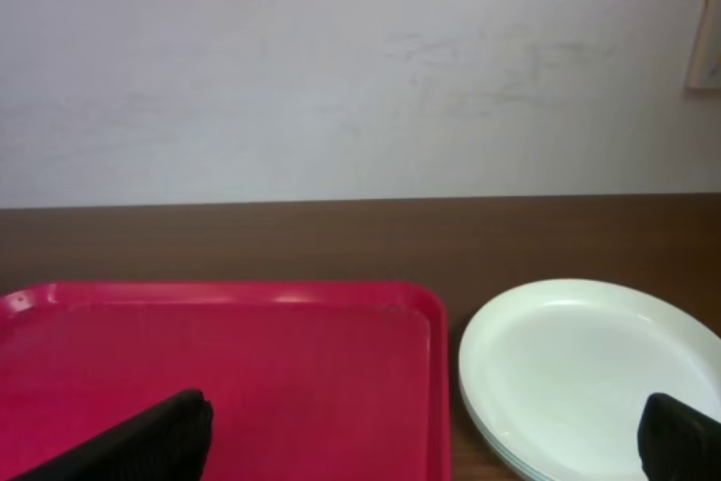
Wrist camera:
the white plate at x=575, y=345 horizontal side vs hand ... right
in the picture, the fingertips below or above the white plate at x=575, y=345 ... below
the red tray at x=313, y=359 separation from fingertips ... 28 cm
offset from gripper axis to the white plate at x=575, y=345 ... right: 12 cm and down: 14 cm
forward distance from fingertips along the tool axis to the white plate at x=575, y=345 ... 22 cm
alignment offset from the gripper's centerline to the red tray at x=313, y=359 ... left: 9 cm and down: 15 cm
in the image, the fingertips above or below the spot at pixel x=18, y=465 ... above
